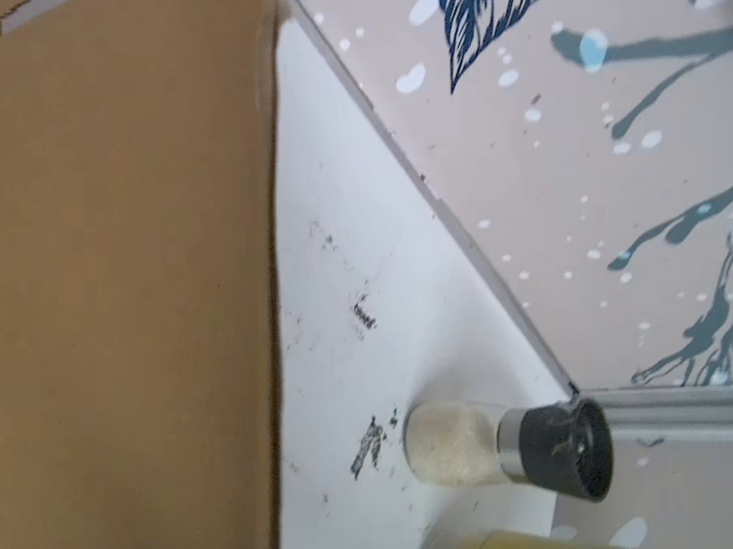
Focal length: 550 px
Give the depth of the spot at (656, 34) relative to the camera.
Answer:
434 mm
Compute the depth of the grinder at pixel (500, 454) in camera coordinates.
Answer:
396 mm
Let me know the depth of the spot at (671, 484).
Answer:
641 mm
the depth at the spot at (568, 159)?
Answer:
518 mm
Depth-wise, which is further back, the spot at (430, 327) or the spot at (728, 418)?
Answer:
The spot at (728, 418)
